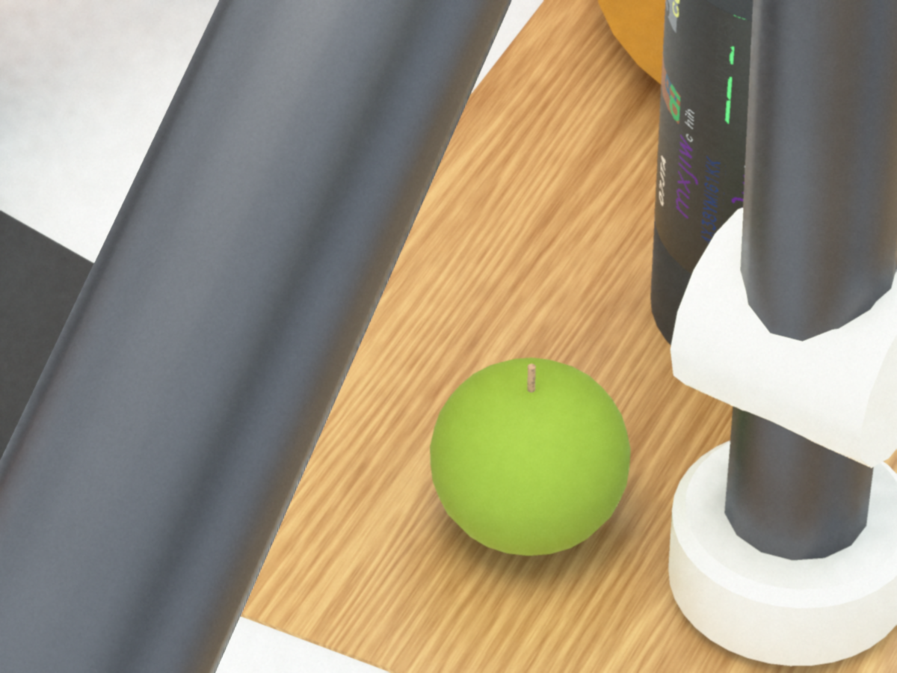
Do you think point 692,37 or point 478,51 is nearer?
point 478,51

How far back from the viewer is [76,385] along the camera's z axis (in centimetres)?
50.6

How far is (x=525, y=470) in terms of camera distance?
3.284ft

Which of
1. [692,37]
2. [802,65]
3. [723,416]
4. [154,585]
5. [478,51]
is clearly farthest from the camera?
[723,416]

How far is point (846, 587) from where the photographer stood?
985mm

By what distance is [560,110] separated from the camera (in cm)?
121.1

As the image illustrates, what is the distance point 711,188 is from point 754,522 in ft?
0.405

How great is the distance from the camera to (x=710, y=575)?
992 millimetres

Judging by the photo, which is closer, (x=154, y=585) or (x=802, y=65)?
(x=154, y=585)

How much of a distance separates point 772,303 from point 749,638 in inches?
5.02

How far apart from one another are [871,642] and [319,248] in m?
0.527

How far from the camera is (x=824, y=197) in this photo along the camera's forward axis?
887mm

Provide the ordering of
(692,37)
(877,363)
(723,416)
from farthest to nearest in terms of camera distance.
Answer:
(723,416) → (692,37) → (877,363)

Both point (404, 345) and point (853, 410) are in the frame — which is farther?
point (404, 345)

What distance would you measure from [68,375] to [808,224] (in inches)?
16.60

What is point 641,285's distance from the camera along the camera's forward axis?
1.138 meters

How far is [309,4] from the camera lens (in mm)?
524

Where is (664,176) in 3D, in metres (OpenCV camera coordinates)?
(0.073, -0.054, 1.075)

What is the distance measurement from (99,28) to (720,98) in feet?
1.062

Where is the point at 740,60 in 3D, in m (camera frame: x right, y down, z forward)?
(0.093, -0.087, 1.009)

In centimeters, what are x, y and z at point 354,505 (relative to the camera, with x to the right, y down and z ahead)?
(-3.1, 5.6, 105.9)

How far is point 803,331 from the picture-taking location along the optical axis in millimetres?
925
